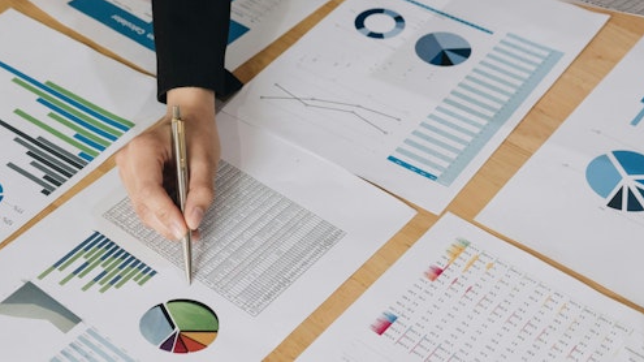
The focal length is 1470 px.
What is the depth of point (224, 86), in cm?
126.6
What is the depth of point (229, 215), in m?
1.172
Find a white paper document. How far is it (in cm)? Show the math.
Pixel: (419, 76)
Endpoints: (224, 110), (606, 16)
Apparent size = sqrt((606 - 224)**2 + (110 - 16)**2) = 393 px
Real size ~ 34.8 cm
Depth = focal length * real size / apparent size = 1470 * 34.8 / 393 = 130.2 cm
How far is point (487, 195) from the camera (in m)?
1.189
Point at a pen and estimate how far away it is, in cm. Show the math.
Pixel: (181, 180)
Endpoints: (176, 106), (189, 283)
Apparent size = sqrt((189 - 176)**2 + (283 - 106)**2) = 177 px
Real size ~ 13.8 cm
Depth = focal length * real size / apparent size = 1470 * 13.8 / 177 = 114.6 cm
